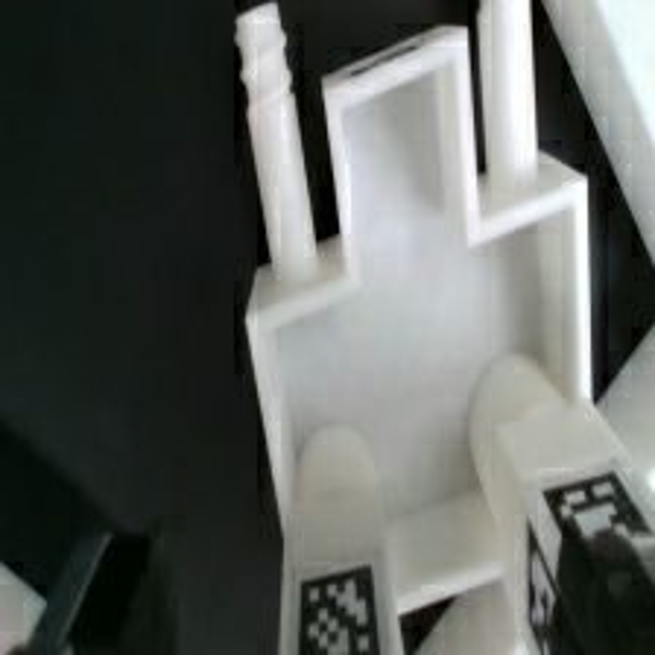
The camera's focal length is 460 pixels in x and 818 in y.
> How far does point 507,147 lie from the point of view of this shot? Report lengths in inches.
~5.8 inches.
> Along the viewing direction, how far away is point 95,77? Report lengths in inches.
~5.9 inches.
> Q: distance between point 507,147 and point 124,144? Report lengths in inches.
~4.9 inches.
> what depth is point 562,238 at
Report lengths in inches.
~5.8 inches.
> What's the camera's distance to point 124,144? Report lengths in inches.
~6.1 inches.
